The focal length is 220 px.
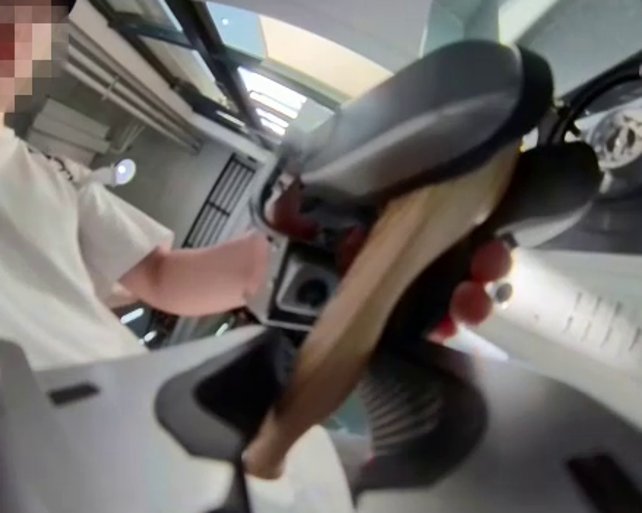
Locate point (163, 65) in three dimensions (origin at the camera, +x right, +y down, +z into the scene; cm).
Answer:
(-274.8, -320.5, 240.2)

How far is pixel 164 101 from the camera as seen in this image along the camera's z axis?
3.08 meters

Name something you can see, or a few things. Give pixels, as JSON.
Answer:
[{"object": "black burner", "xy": [619, 132]}]

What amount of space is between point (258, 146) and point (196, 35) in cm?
318.9

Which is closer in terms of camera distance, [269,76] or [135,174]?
[269,76]

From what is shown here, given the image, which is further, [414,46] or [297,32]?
[297,32]

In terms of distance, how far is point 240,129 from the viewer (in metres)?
3.94

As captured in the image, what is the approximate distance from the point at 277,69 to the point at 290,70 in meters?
0.11

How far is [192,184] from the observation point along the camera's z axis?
16.166 feet

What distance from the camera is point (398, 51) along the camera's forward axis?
490mm

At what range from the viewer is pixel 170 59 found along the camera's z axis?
2.16m

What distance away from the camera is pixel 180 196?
4.90 meters

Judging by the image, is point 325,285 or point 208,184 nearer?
point 325,285

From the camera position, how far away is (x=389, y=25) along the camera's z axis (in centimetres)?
41.7

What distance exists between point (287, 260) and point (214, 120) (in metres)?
5.46

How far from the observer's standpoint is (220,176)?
5.08 metres

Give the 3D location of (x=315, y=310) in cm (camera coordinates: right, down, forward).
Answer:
(-0.4, 3.4, 13.7)

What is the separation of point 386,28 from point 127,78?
168.76 inches
